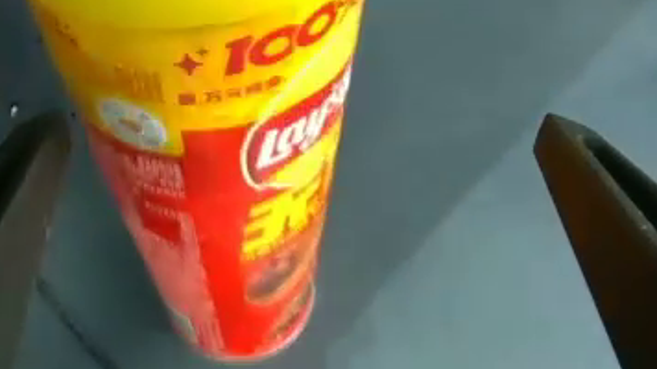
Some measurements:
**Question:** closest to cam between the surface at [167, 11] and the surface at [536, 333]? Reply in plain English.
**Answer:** The nearer to the camera, of the surface at [167, 11] and the surface at [536, 333], is the surface at [167, 11].

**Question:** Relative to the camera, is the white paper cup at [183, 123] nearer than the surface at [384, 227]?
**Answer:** I'd need a view that shows the white paper cup, and this one doesn't.

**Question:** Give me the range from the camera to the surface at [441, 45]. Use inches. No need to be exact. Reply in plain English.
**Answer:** The depth of the surface at [441, 45] is 14 inches.

